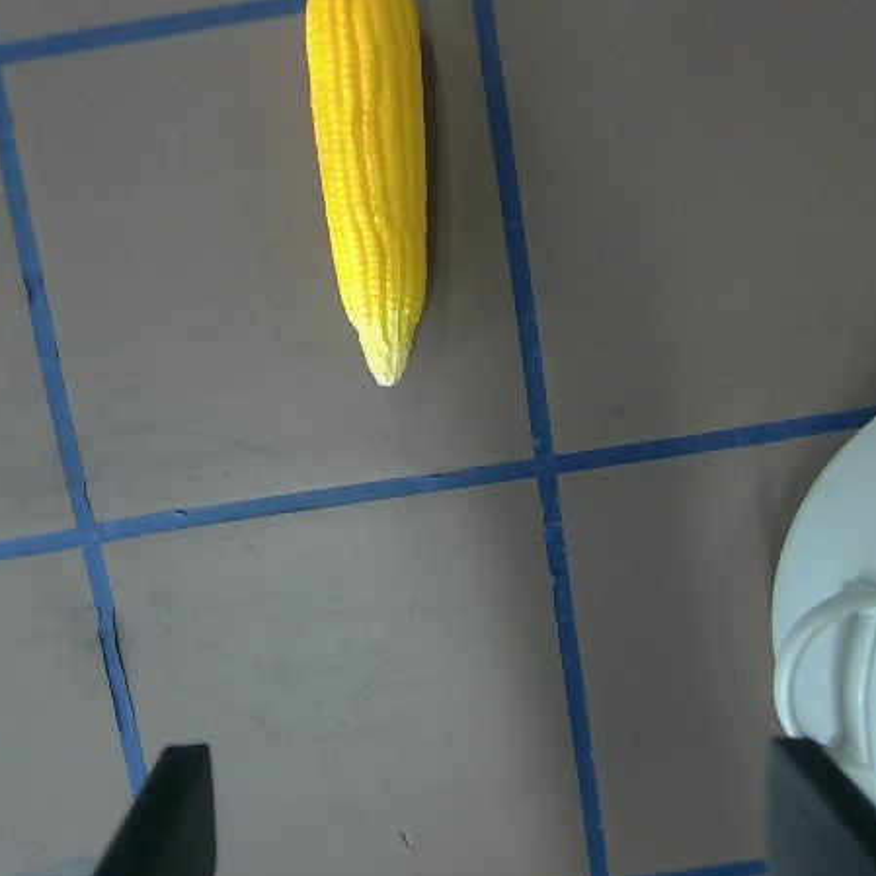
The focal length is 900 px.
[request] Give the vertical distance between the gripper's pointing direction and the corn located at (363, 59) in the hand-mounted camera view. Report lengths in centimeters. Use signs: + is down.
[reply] -19.6
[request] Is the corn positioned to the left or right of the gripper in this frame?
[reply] left
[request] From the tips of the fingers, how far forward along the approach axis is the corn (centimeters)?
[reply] 24.9
